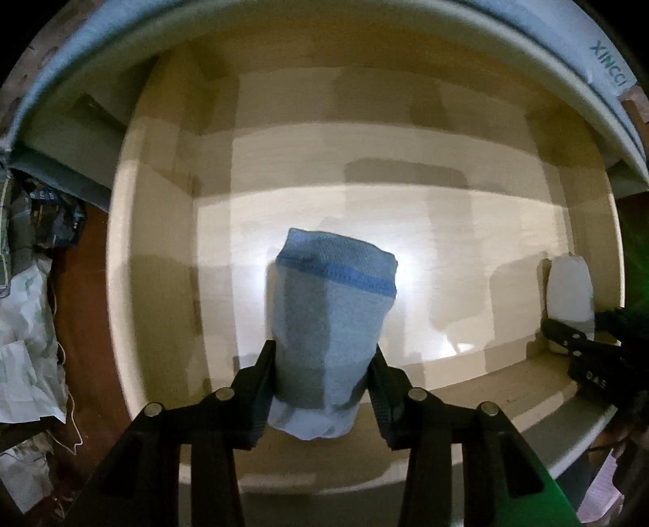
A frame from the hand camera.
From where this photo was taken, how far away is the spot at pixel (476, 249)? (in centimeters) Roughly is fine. 16
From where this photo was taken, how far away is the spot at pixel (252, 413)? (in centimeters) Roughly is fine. 7
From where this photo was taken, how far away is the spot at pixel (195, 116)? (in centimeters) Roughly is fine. 14
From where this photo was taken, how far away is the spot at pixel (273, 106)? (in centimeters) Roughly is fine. 16
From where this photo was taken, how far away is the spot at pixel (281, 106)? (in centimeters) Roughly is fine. 16
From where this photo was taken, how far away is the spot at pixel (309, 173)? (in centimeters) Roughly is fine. 16
